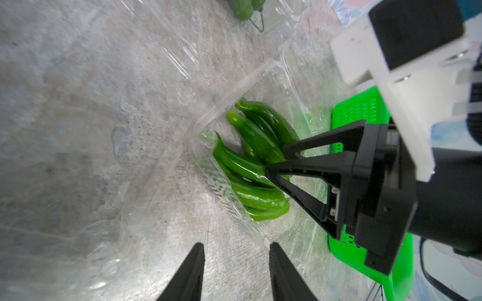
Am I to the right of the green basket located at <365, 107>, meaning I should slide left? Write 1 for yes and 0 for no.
0
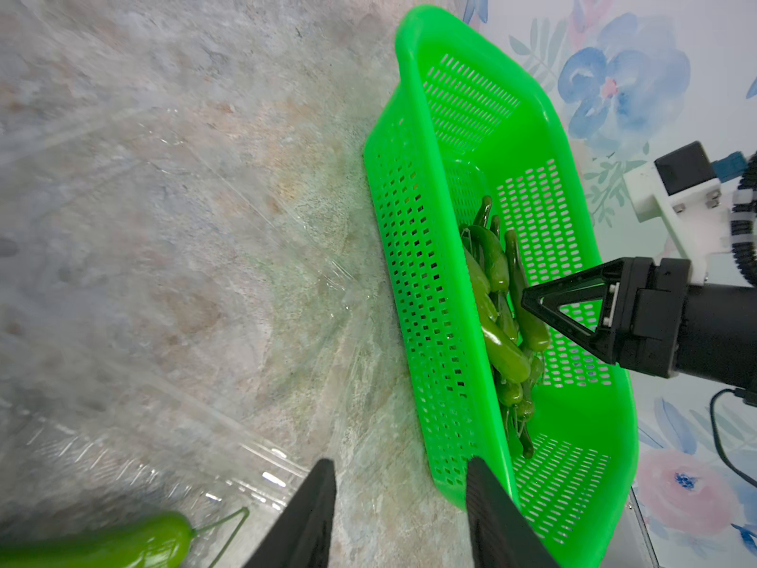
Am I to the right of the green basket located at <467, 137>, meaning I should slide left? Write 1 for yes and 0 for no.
0
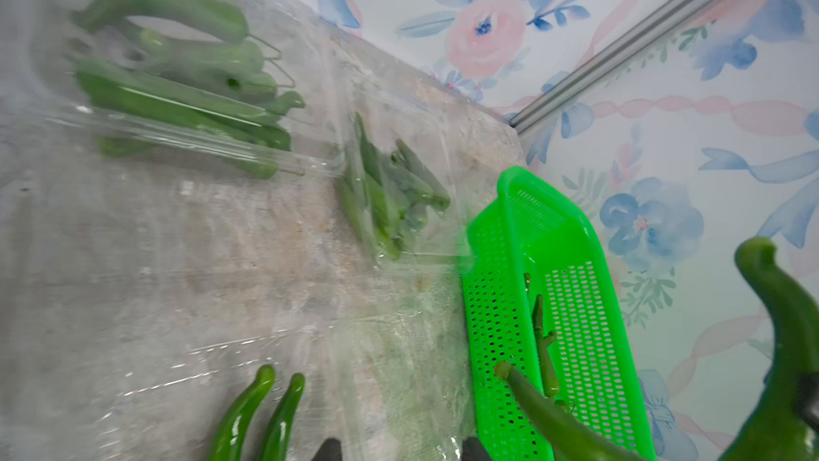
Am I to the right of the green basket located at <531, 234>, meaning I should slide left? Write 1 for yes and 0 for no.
0
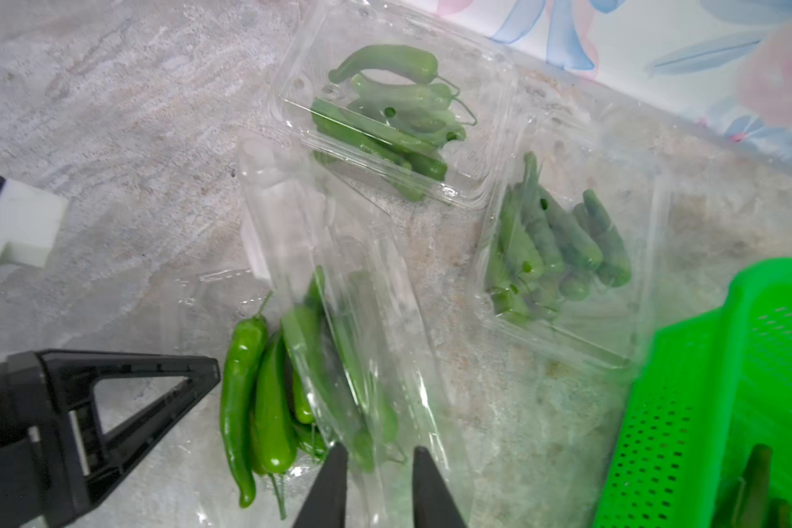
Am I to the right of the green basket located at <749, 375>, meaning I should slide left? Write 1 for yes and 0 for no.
0
